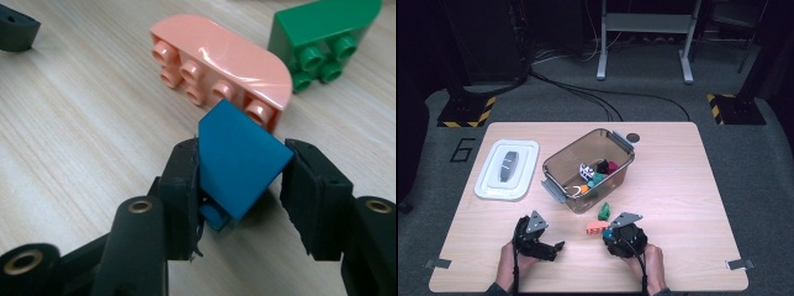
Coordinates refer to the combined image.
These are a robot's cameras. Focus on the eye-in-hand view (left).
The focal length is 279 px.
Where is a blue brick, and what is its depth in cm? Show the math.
Position in the image: (238, 165)
Edges: (203, 190), (258, 125)
Apparent size = sqrt((258 - 203)**2 + (190 - 125)**2) = 85 px
True size ~ 2.4 cm
Depth = focal length * true size / apparent size = 279 * 2.4 / 85 = 7.9 cm
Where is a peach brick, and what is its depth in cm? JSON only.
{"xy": [224, 60], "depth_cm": 10.6}
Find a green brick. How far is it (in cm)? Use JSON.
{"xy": [324, 24], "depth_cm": 11.3}
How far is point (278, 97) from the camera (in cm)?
9.9
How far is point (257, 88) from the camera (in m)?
0.101
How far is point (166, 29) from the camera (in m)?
0.112
